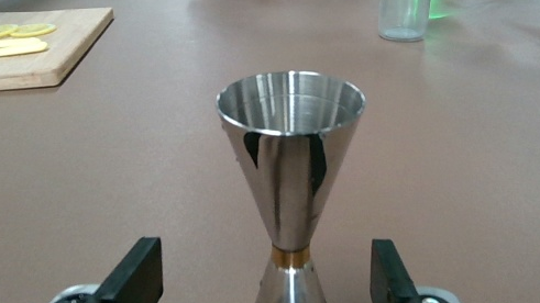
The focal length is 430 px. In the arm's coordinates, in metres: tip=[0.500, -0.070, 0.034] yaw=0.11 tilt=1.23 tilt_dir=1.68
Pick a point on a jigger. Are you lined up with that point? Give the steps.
Jigger: at (288, 122)
Going straight down, the gripper lands at: (267, 253)
Gap right in the picture ≈ 0.010 m
Gap up in the picture ≈ 0.010 m
Picture right, in the arm's axes = (cos(yaw), sin(yaw)) = (cos(0.11), sin(0.11)) = (0.994, 0.110)
Picture up, in the arm's axes = (-sin(yaw), cos(yaw)) = (-0.110, 0.994)
Move = gap right · picture right + gap up · picture up = 0.010 · (0.994, 0.110) + 0.010 · (-0.110, 0.994) = (0.009, 0.011) m
Target = tip + move = (0.500, -0.070) + (0.009, 0.011) = (0.509, -0.059) m
Length of the move = √(0.009² + 0.011²) = 0.014 m
Lined up (within 0.02 m)? 0.014 < 0.02, so yes
